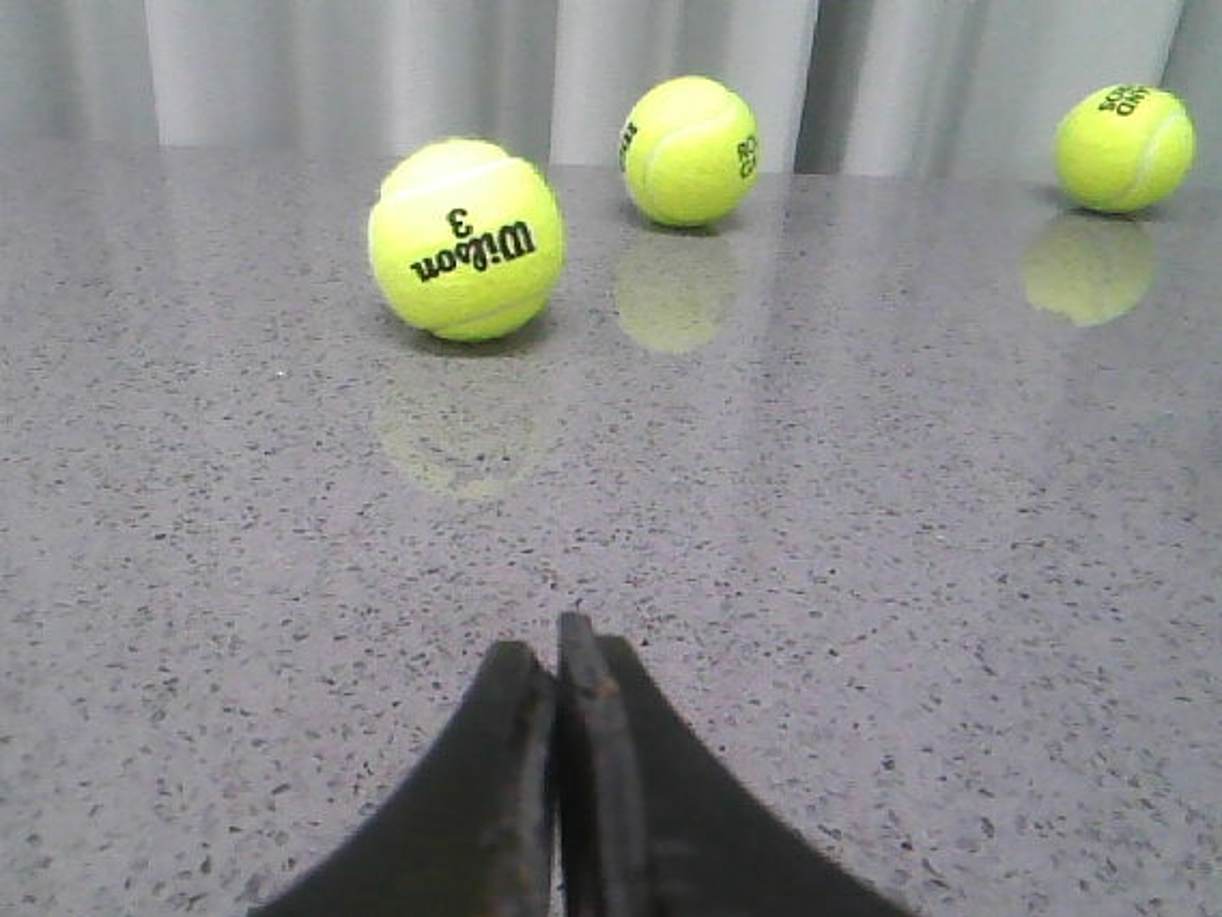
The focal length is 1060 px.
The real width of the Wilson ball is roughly 0.065 m.
